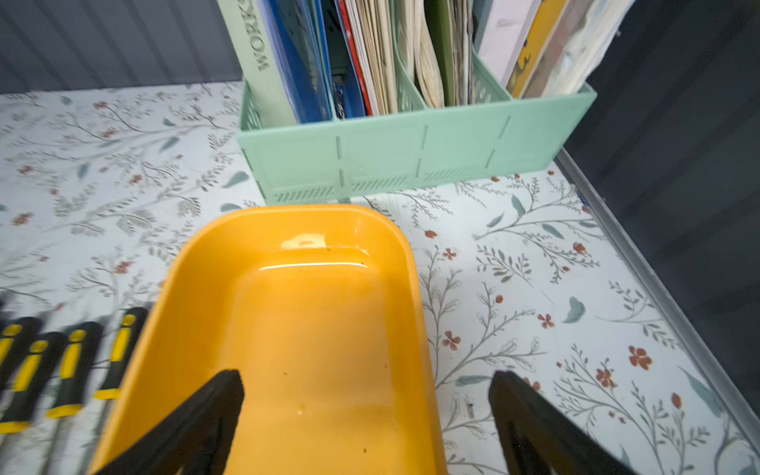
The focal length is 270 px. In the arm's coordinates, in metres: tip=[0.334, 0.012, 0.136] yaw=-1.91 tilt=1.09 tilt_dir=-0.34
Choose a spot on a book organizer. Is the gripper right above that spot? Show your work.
Book organizer: at (411, 156)
Spot straight below the gripper: (370, 412)
Error right in the image ≈ 0.040 m
Error up in the image ≈ 0.202 m
Image right, in the arm's axes = (cos(yaw), sin(yaw)) = (cos(-1.91), sin(-1.91)) = (-0.333, -0.943)
Image up, in the arm's axes = (-sin(yaw), cos(yaw)) = (0.943, -0.333)
Move = error right × image right + error up × image up = 0.040 × (-0.333, -0.943) + 0.202 × (0.943, -0.333) = (0.177, -0.105) m
New position = tip + move = (0.334, 0.012) + (0.177, -0.105) = (0.511, -0.093) m
Length of the move = √(0.177² + (-0.105)²) = 0.206 m
Lined up (within 0.02 m)? 0.206 ≥ 0.02, so no
